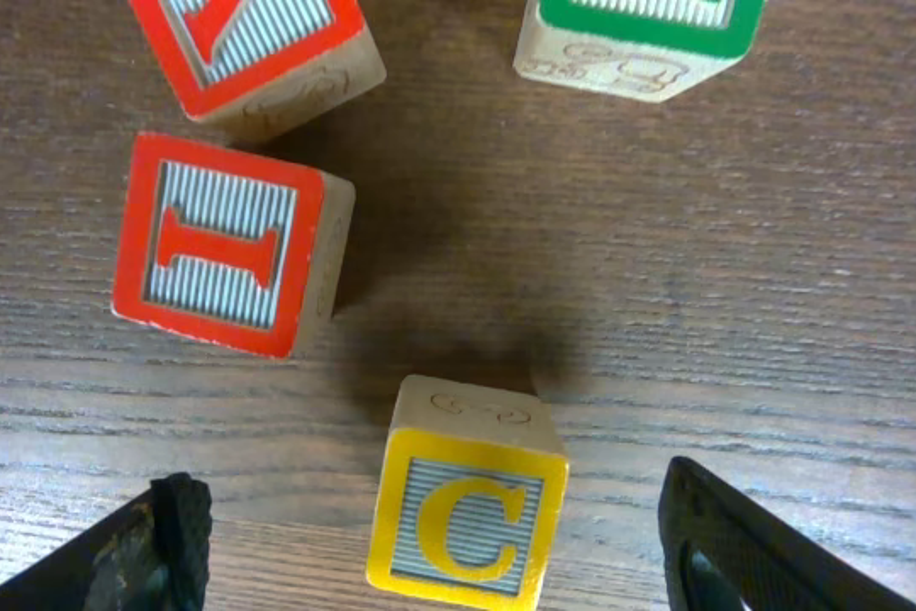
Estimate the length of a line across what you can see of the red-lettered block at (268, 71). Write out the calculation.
True span ≈ 3.9 cm
Edge pixels: (165, 71), (384, 71)
Apparent span = 384 − 165 = 219 px
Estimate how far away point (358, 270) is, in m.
0.118
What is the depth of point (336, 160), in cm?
11.4
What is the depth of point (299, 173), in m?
0.084
